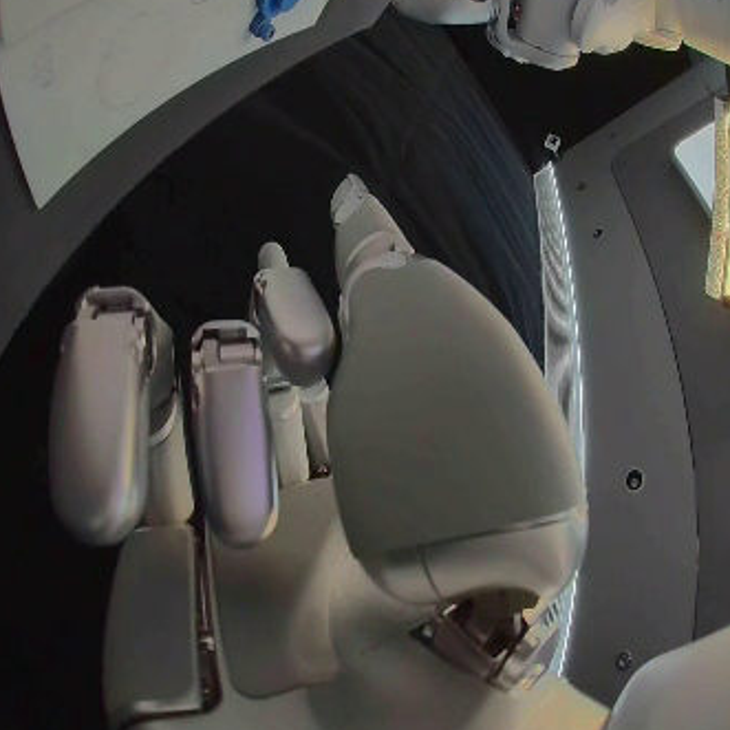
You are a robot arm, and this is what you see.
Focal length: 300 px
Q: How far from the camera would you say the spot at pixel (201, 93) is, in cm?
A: The camera sees the spot at pixel (201, 93) at a depth of 23 cm.
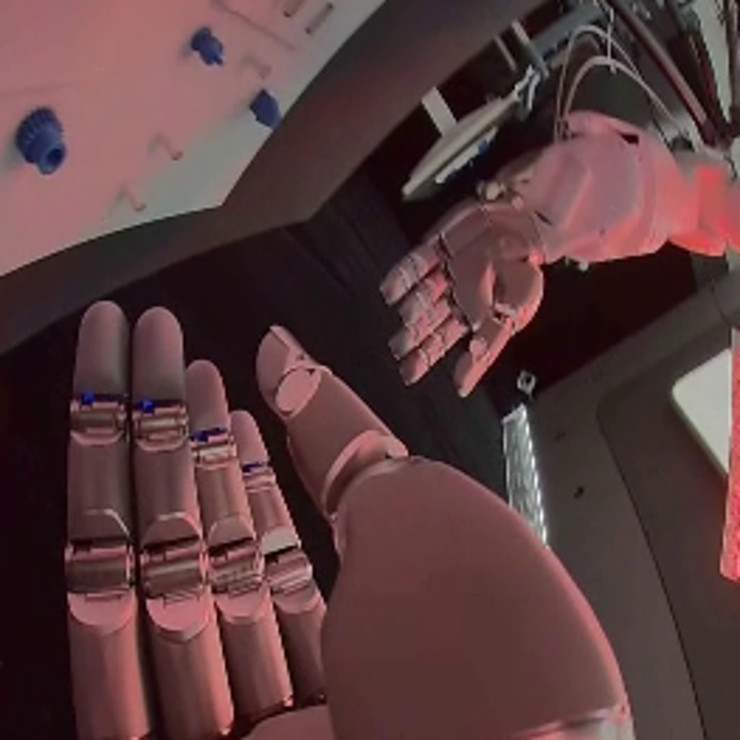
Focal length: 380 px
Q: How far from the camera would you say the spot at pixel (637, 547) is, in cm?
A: The camera sees the spot at pixel (637, 547) at a depth of 153 cm.
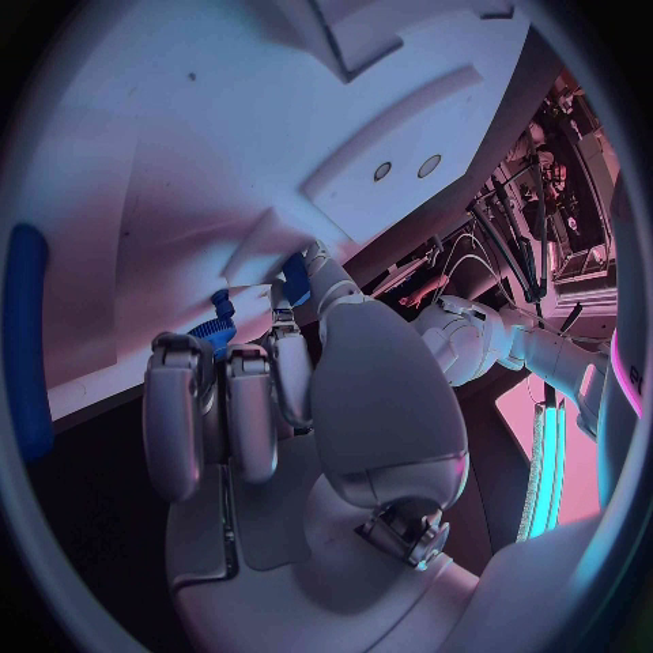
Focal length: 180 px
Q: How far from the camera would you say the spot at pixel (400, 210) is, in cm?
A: The camera sees the spot at pixel (400, 210) at a depth of 16 cm.
